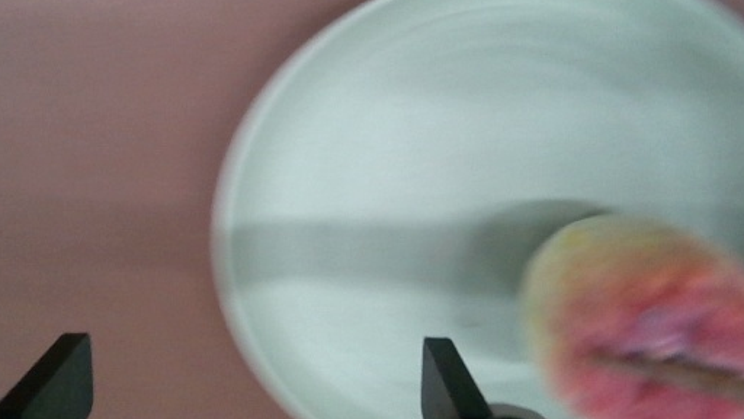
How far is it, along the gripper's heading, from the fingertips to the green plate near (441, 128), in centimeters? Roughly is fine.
I'd say 7 cm.

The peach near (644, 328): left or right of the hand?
Right, no doubt.

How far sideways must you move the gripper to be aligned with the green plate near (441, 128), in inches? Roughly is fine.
It's 3 in to the right.

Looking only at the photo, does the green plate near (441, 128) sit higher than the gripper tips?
Yes.

